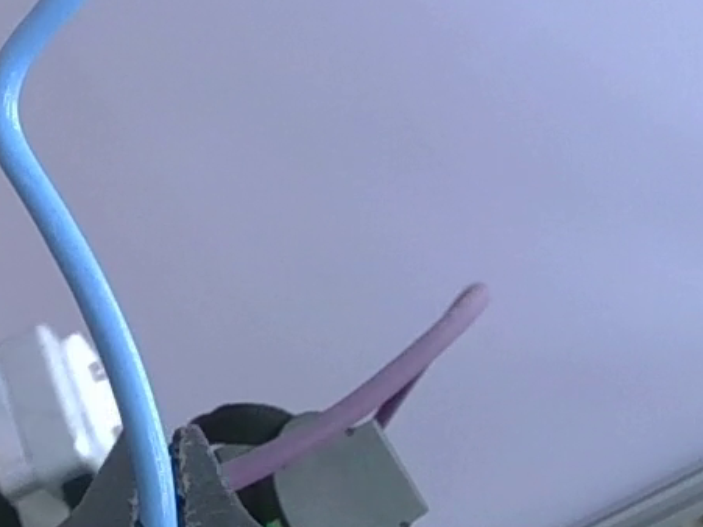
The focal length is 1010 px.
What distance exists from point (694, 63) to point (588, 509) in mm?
383

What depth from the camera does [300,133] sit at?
2.859 ft

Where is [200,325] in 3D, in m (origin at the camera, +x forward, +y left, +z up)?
(0.915, 0.140, -0.056)

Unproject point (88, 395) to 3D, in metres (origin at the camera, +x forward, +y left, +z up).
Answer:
(0.250, 0.067, -0.034)

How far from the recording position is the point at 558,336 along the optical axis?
893mm

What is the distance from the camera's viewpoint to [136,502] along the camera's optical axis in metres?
0.105

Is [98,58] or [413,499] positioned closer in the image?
[413,499]

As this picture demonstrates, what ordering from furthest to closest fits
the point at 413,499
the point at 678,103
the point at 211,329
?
the point at 211,329, the point at 678,103, the point at 413,499

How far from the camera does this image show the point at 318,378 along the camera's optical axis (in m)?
0.918

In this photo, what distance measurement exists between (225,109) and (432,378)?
11.62 inches

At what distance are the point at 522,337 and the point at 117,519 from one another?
0.816 m

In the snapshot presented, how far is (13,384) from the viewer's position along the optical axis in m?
0.247

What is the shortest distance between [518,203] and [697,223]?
138 millimetres

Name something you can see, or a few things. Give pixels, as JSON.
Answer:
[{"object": "hanger", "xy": [36, 186]}]

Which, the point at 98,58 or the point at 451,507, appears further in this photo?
the point at 451,507

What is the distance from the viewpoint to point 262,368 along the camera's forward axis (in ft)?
3.019

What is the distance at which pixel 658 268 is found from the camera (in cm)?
87.5

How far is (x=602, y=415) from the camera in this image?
906mm
